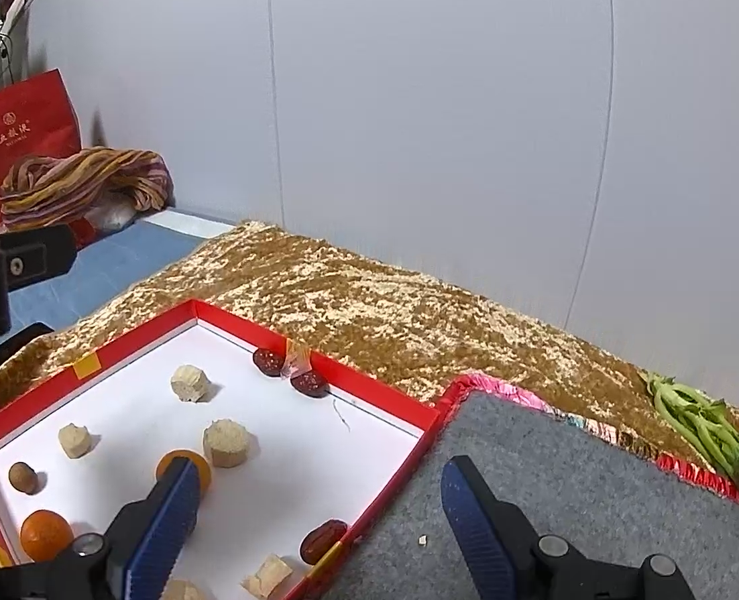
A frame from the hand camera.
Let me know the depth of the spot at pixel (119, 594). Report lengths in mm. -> Depth: 51 millimeters.
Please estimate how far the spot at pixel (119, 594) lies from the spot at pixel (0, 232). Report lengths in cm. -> Best guess: 75.5 centimeters.
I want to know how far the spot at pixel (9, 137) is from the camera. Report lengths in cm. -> Estimated at 52.8 centimeters.
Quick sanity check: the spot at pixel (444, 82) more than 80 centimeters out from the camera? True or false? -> false
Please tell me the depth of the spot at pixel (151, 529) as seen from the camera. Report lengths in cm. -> The depth is 6.9 centimeters.
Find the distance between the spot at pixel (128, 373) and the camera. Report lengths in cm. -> It's about 31.5 centimeters away.
